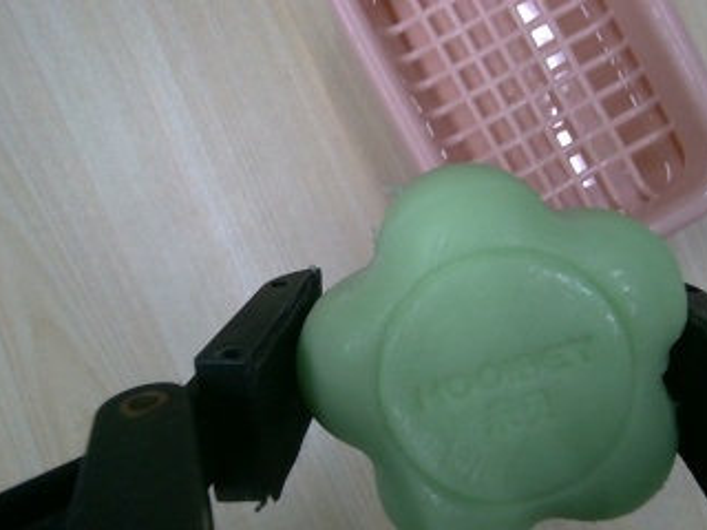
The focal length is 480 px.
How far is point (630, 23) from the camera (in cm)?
14.1
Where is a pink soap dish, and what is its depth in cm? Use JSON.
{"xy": [553, 89], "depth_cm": 15.2}
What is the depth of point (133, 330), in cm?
16.7
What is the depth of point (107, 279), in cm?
16.7
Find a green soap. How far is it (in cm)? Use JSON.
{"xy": [484, 347], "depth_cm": 6.7}
